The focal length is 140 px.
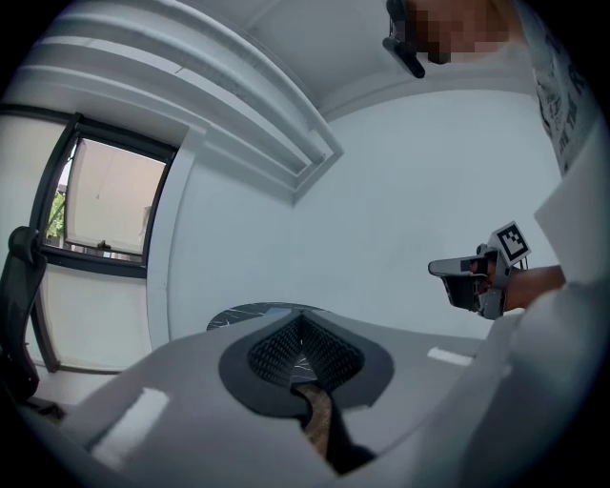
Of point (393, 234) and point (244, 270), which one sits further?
point (244, 270)

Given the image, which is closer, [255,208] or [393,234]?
[393,234]

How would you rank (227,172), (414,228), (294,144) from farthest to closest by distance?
(294,144) > (227,172) > (414,228)

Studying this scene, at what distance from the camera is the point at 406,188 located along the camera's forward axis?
781mm

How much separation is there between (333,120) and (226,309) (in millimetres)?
1973

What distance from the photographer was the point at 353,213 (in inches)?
39.38

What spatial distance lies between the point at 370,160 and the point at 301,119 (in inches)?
40.47

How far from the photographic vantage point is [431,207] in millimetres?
680

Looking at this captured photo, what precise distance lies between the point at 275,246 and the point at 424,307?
3.745 ft

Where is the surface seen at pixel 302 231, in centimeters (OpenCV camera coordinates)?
(-1.5, -10.0, 126.7)

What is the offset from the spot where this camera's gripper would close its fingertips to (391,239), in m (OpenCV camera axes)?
(0.536, -0.070, 0.710)

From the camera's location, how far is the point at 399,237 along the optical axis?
78.7cm

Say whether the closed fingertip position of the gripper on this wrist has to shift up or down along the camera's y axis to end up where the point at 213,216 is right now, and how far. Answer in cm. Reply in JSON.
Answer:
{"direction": "up", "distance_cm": 21.1}

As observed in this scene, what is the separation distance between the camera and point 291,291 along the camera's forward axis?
1262 millimetres

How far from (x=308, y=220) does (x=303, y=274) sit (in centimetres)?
46.5

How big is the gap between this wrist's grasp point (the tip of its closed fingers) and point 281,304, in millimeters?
1120

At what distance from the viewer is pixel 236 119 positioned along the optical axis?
769 millimetres

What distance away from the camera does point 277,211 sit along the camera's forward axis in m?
1.219

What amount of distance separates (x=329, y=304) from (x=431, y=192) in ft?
3.382

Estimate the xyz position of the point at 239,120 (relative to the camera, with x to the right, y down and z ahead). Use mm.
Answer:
(-455, -861, 782)

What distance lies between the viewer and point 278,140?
3.322 ft

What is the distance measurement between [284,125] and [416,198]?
1.009m

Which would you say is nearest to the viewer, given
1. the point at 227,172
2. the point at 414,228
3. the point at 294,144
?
the point at 414,228

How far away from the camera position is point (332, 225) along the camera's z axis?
1097 millimetres

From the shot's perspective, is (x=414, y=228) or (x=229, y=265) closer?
(x=414, y=228)

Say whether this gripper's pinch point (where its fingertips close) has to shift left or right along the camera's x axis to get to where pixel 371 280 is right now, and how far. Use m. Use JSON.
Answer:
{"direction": "right", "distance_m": 0.425}

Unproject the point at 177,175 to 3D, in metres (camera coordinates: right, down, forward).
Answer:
(-0.672, -0.354, 0.576)
